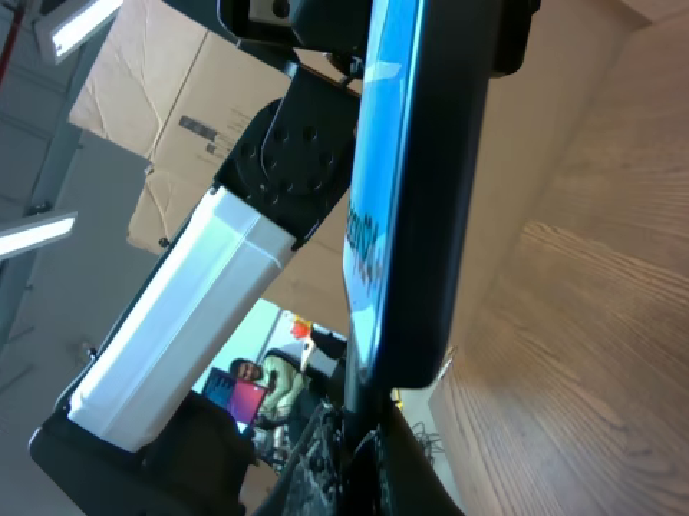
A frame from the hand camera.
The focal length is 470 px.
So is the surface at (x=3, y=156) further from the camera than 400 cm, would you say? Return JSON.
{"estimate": false}
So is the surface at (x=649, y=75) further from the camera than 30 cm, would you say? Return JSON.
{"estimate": true}
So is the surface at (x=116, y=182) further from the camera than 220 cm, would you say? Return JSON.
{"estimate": true}
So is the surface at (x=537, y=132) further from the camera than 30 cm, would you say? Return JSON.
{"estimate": true}
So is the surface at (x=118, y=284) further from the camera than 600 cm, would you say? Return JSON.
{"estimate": false}
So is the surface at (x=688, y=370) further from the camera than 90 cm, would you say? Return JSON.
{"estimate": false}
